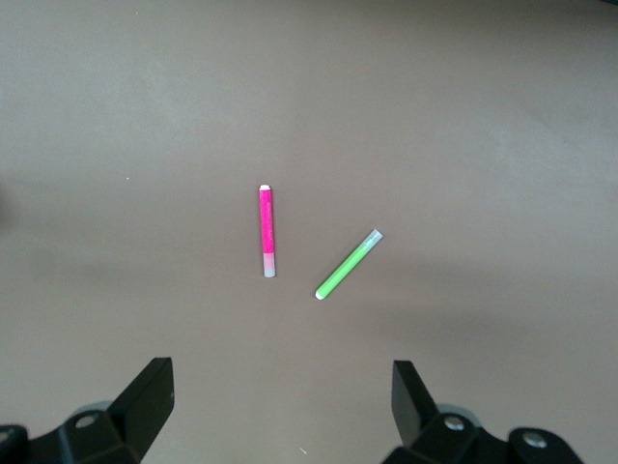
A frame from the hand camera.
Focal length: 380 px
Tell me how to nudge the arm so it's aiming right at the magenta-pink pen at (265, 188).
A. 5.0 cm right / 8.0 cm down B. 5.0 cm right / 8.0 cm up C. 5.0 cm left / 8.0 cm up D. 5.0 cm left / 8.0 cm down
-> C
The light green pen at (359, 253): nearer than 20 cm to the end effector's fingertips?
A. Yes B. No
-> B
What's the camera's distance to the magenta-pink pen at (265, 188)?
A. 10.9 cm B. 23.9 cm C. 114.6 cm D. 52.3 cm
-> D
